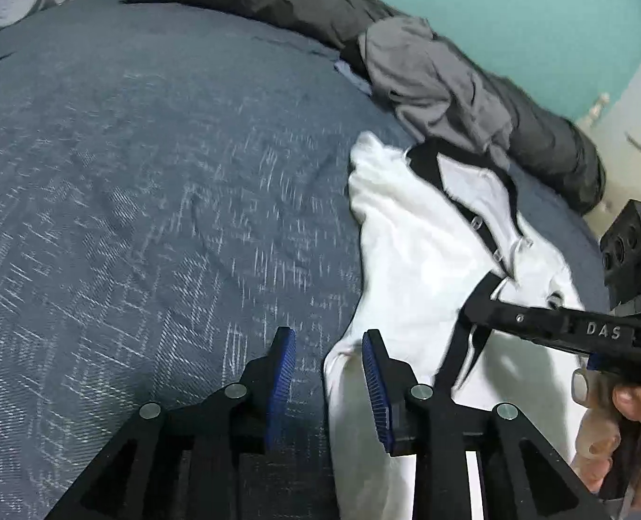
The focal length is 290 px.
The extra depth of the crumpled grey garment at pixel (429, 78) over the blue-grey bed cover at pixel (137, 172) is 26.6 cm.
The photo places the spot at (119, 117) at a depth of 17.0 cm.
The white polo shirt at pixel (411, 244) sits 20.5 cm from the camera.
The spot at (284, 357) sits 9.7 cm from the camera.
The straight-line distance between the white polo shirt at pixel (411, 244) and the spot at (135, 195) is 18.6 cm.
